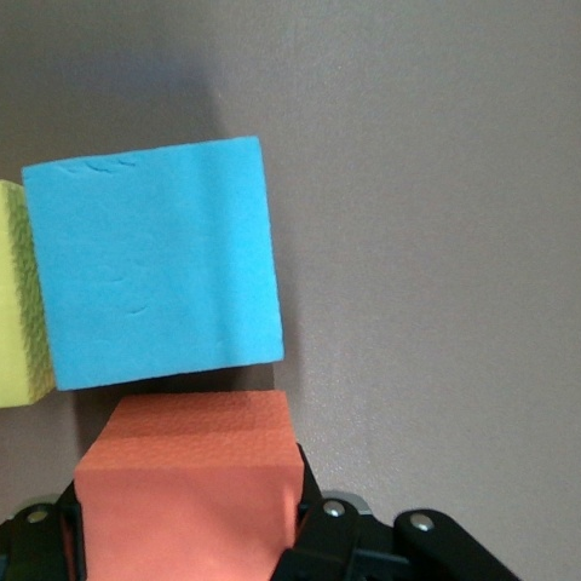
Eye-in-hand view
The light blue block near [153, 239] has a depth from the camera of 12.0 cm.
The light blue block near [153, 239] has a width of 6.0 cm.
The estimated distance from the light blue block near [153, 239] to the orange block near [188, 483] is 6.2 cm.
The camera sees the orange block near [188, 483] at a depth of 11.5 cm.
